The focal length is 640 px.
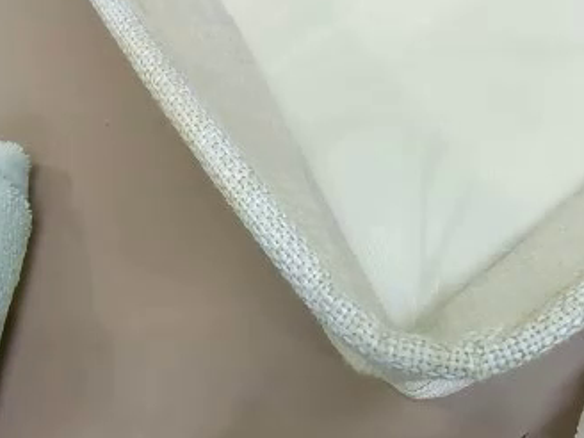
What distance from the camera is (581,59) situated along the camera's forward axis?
23.8 cm

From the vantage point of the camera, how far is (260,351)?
0.240 metres

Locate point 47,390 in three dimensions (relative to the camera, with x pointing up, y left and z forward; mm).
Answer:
(-70, 105, 252)

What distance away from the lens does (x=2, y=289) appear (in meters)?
0.248

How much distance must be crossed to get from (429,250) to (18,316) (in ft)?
0.574

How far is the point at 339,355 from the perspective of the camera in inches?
9.18

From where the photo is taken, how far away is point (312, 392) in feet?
0.763

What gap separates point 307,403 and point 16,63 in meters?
0.212

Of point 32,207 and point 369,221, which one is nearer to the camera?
point 369,221

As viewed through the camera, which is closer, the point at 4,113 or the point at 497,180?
the point at 497,180

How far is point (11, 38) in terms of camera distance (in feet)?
0.973

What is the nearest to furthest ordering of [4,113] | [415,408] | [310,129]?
[415,408] → [310,129] → [4,113]

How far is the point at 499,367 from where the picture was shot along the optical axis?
9.6cm

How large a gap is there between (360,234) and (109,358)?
0.369ft

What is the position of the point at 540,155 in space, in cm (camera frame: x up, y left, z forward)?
(2.6, -9.3, 23.2)

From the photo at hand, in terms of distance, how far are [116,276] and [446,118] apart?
14.6 centimetres

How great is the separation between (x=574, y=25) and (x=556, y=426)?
161mm

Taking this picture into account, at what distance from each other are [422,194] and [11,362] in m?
0.186

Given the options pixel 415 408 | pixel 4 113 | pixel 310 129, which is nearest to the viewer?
pixel 415 408

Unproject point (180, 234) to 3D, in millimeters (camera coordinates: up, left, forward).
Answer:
(-5, 45, 256)

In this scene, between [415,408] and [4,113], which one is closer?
[415,408]

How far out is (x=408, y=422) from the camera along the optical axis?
22.4 centimetres

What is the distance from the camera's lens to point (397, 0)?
0.849 feet
